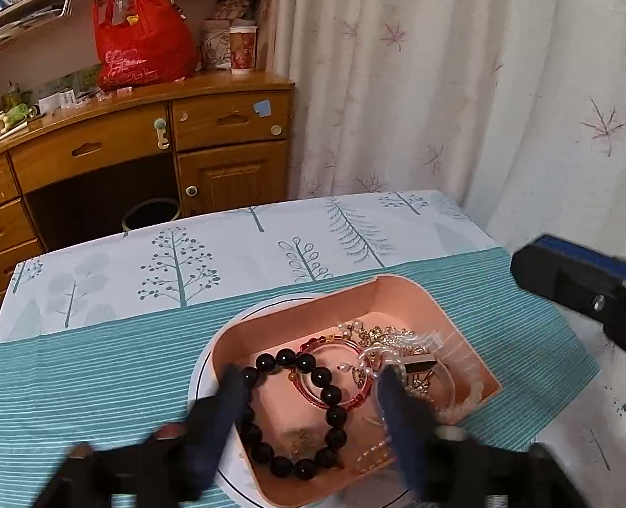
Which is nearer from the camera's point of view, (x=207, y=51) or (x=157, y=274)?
(x=157, y=274)

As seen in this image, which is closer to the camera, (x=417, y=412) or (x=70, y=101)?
(x=417, y=412)

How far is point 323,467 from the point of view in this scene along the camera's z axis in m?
0.169

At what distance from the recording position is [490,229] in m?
0.423

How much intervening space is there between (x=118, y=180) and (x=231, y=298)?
1048mm

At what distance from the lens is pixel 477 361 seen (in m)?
0.199

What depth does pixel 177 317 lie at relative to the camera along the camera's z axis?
25.7cm

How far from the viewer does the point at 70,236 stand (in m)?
0.926

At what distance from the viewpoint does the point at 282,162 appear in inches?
37.43

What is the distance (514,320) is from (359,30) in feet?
1.839

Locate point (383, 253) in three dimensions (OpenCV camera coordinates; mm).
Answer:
(81, -1, 354)

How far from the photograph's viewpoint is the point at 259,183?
3.160ft

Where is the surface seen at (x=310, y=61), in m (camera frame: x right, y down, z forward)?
(-0.003, -0.519, 0.728)

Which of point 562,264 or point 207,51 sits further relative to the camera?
point 207,51

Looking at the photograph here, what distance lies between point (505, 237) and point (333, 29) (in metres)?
0.585

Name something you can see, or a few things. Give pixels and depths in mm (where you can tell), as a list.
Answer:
- pink tray (418, 301): 250 mm
- red bangle (308, 394)
- blurred flower brooch (301, 439): 187 mm
- black bead bracelet (334, 408)
- wooden desk (129, 151): 715 mm
- white plate (205, 381): 215 mm

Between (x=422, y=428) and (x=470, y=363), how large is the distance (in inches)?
6.28

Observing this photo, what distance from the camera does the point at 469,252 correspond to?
37.9 centimetres
